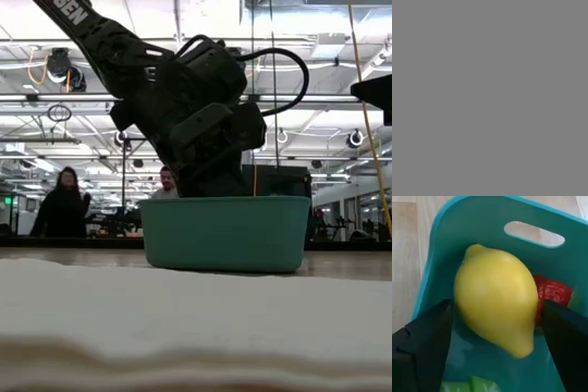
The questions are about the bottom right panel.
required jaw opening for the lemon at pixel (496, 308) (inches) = 1.6
